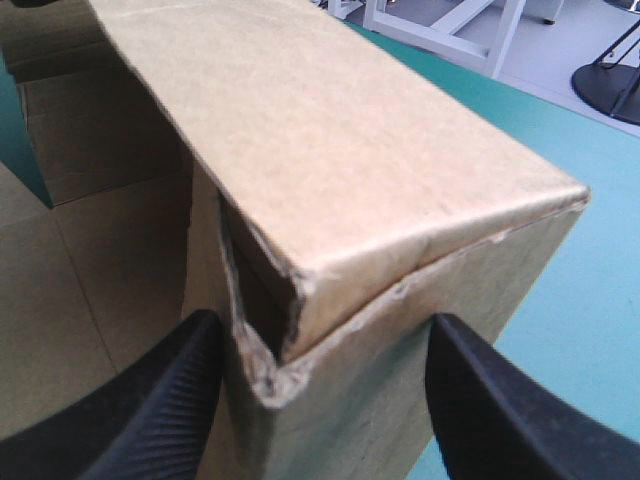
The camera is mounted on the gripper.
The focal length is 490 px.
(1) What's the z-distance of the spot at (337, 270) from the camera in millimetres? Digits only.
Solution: 88
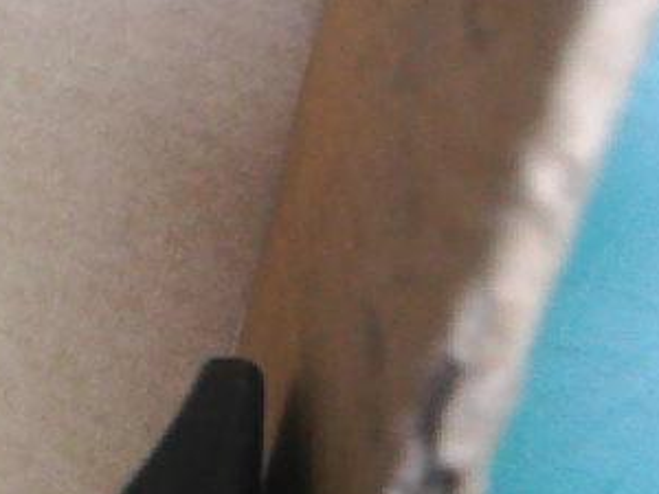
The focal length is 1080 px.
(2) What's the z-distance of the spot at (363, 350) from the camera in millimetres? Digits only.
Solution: 90
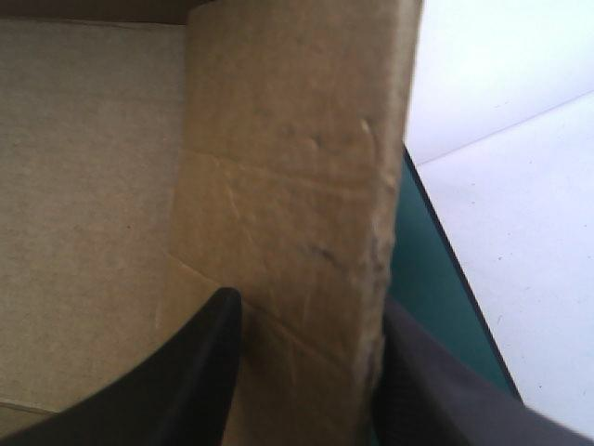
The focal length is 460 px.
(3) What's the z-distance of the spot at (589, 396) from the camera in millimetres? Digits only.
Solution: 207
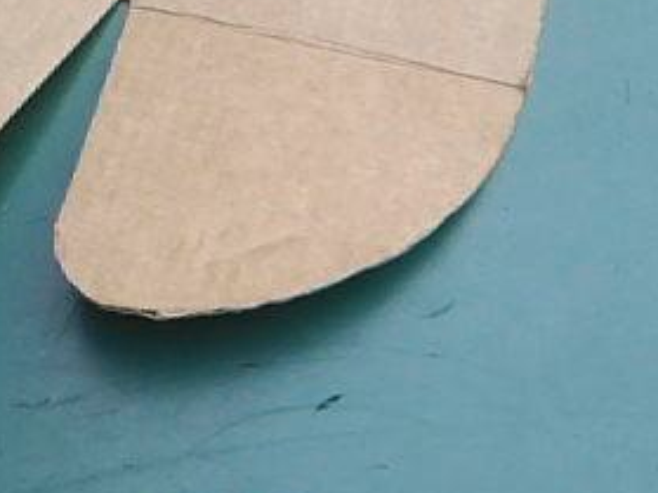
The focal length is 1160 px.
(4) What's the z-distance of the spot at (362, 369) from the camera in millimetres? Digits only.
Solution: 251
